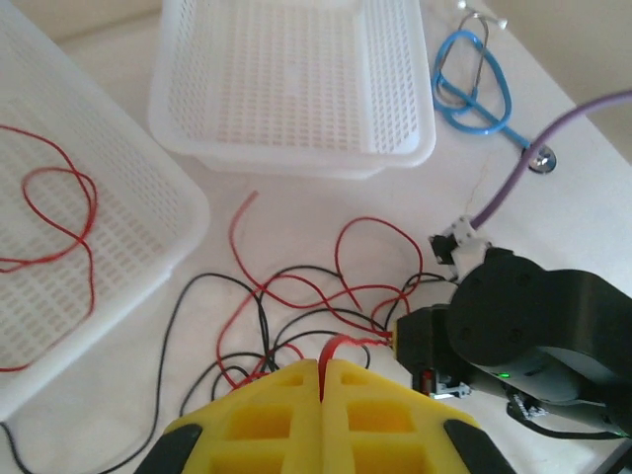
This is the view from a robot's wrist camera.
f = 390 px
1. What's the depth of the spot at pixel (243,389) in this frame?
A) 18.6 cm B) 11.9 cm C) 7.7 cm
C)
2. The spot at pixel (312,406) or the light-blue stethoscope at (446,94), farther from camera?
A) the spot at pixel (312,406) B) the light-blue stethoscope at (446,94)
B)
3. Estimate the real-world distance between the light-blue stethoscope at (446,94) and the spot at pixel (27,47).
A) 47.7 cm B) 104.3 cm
A)
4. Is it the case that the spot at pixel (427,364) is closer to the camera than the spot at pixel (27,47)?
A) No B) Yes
B)
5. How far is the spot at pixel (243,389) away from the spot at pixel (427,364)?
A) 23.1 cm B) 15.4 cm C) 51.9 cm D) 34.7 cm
A)
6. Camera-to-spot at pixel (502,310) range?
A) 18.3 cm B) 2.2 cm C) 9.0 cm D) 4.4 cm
A)
